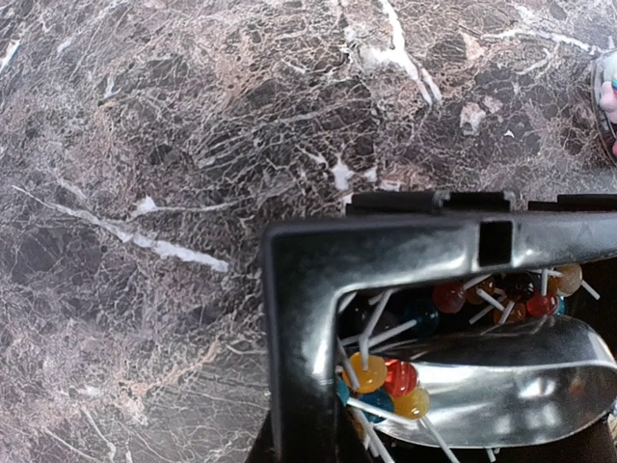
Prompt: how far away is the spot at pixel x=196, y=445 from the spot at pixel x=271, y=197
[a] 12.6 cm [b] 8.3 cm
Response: a

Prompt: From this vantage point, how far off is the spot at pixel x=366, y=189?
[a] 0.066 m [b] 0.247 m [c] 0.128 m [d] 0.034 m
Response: c

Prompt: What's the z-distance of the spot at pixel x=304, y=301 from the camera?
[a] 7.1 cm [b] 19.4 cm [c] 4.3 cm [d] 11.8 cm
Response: c

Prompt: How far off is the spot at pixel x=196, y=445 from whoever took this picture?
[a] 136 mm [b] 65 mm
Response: a

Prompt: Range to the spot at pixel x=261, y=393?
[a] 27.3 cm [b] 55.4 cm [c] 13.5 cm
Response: c

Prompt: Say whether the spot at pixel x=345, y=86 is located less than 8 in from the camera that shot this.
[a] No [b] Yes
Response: b

